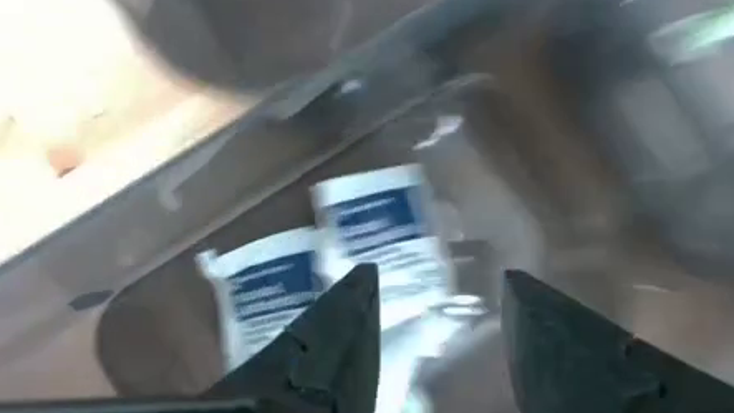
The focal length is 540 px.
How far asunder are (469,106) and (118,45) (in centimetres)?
12.6

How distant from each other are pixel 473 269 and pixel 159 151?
0.12m

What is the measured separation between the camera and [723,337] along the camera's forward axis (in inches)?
7.80

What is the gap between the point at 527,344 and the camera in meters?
0.09

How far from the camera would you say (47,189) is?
0.19m

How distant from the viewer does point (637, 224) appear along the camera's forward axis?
193mm

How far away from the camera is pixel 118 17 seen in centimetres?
19.2

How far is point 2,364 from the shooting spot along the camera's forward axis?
0.626ft

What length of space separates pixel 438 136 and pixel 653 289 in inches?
3.94

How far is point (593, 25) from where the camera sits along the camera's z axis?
0.640 ft

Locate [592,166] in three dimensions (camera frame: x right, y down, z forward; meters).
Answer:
(0.084, -0.015, 0.195)

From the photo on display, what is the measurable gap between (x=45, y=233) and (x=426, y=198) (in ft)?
0.43

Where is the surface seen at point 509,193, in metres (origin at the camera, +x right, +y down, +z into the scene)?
(0.053, -0.005, 0.195)

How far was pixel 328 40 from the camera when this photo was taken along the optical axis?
193 millimetres

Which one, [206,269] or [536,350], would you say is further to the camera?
[206,269]

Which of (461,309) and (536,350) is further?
(461,309)

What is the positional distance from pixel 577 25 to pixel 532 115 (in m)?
0.04

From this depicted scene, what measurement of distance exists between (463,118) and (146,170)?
114mm

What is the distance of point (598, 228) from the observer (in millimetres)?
194

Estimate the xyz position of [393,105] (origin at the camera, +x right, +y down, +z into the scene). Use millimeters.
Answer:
(10, -36, 193)
